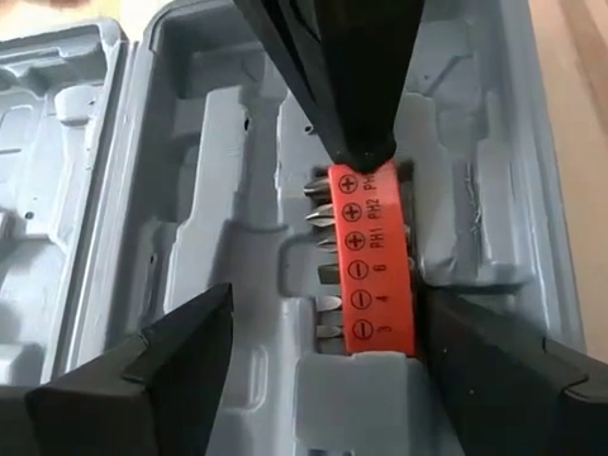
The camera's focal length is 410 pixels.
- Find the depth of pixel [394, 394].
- 0.094 m.
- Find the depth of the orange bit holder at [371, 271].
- 0.104 m.
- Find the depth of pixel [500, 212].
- 0.104 m.
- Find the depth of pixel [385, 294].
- 0.102 m.
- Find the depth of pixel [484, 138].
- 0.113 m.
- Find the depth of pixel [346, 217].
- 0.108 m.
